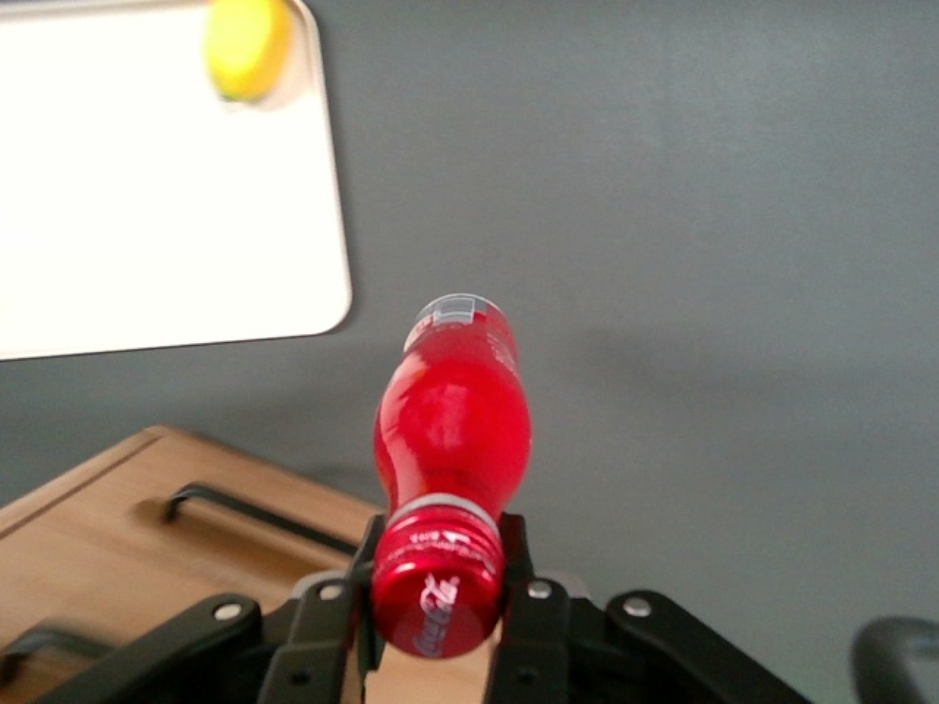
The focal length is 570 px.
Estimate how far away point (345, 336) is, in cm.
49.4
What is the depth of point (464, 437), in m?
0.157
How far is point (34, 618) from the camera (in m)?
0.275
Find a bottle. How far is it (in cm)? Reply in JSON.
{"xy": [451, 421], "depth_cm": 15.9}
